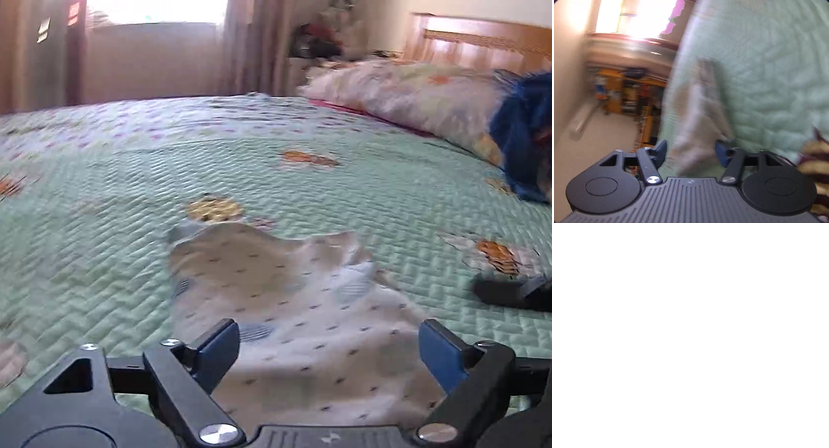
distance from camera to the spot at pixel <449, 288>, in centimetres? Return JSON. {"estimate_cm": 34.0}
So how far away from us is the green quilted bedspread at <75, 242> in this picture, in centimetres? Return JSON. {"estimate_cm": 38.1}
How far off is the wooden headboard at <549, 47> from whoever took this picture, in centimetres? Return JSON. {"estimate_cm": 103.7}
The flowered pillow at <404, 97>: how much farther than the spot at pixel <492, 406>, in centimetres? Return JSON. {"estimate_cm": 106.9}
From the camera, how far is the spot at pixel <348, 128>, in centimetres? Return JSON. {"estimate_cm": 105.0}
What depth does the camera see the spot at pixel <343, 189> at, in centimetres? Return JSON. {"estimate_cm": 57.8}
Which has the larger distance to the camera, the spot at pixel <418, 281> or the spot at pixel <354, 192>? Return JSON. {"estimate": "spot at pixel <354, 192>"}
